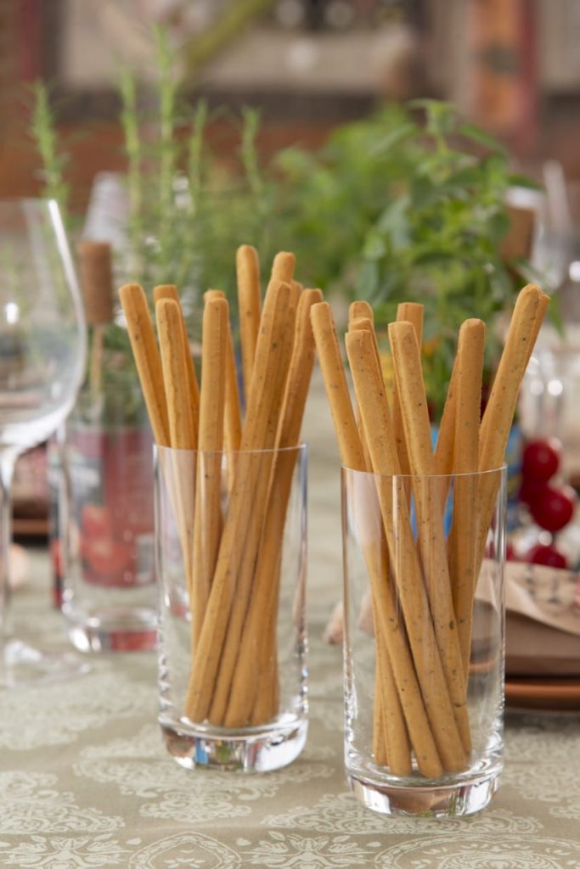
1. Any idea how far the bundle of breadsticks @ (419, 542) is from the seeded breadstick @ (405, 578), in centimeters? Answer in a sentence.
My estimate is 1.6 cm.
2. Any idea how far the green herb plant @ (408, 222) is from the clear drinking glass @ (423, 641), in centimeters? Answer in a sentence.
My estimate is 43.4 cm.
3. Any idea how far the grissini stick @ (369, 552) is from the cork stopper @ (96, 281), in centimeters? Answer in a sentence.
My estimate is 35.9 cm.
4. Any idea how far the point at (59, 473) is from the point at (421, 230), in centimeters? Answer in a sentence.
My estimate is 28.8 cm.
